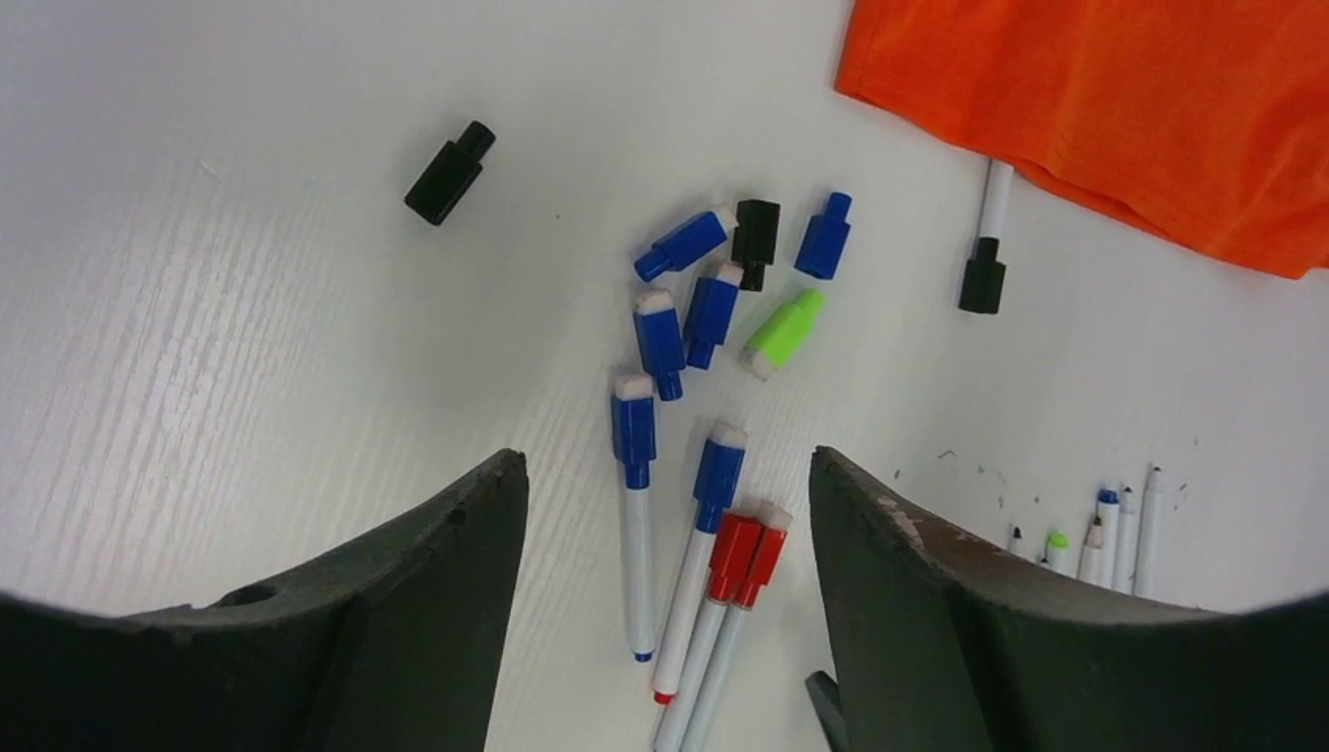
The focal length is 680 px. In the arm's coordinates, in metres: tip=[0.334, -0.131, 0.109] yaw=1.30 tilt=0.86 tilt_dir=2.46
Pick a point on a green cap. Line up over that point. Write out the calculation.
Green cap: at (773, 345)
Going straight down, the gripper lands at: (553, 402)
Error right in the image ~ 0.082 m
Error up in the image ~ 0.018 m
Image right, in the arm's axes = (cos(yaw), sin(yaw)) = (cos(1.30), sin(1.30)) = (0.267, 0.964)
Image up, in the arm's axes = (-sin(yaw), cos(yaw)) = (-0.964, 0.267)
Move = error right * image right + error up * image up = 0.082 * (0.267, 0.964) + 0.018 * (-0.964, 0.267) = (0.005, 0.084) m
Goal = tip + move = (0.334, -0.131) + (0.005, 0.084) = (0.339, -0.047) m
Distance to move = sqrt(0.005**2 + 0.084**2) = 0.084 m
Lined up before moving (within 0.02 m)? 0.084 >= 0.02, so no
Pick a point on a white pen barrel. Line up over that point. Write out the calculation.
White pen barrel: at (638, 578)
Going straight down, the gripper lands at: (553, 402)
Error right in the image ~ 0.031 m
Error up in the image ~ -0.070 m
Image right, in the arm's axes = (cos(yaw), sin(yaw)) = (cos(1.30), sin(1.30)) = (0.267, 0.964)
Image up, in the arm's axes = (-sin(yaw), cos(yaw)) = (-0.964, 0.267)
Move = error right * image right + error up * image up = 0.031 * (0.267, 0.964) + (-0.070) * (-0.964, 0.267) = (0.076, 0.011) m
Goal = tip + move = (0.334, -0.131) + (0.076, 0.011) = (0.410, -0.120) m
Distance to move = sqrt(0.076**2 + 0.011**2) = 0.077 m
Lined up before moving (within 0.02 m)? 0.077 >= 0.02, so no
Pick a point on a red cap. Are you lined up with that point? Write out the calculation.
Red cap: at (740, 528)
Going straight down, the gripper lands at: (553, 402)
Error right in the image ~ 0.071 m
Error up in the image ~ -0.055 m
Image right, in the arm's axes = (cos(yaw), sin(yaw)) = (cos(1.30), sin(1.30)) = (0.267, 0.964)
Image up, in the arm's axes = (-sin(yaw), cos(yaw)) = (-0.964, 0.267)
Move = error right * image right + error up * image up = 0.071 * (0.267, 0.964) + (-0.055) * (-0.964, 0.267) = (0.072, 0.054) m
Goal = tip + move = (0.334, -0.131) + (0.072, 0.054) = (0.406, -0.077) m
Distance to move = sqrt(0.072**2 + 0.054**2) = 0.090 m
Lined up (within 0.02 m)? 0.090 >= 0.02, so no
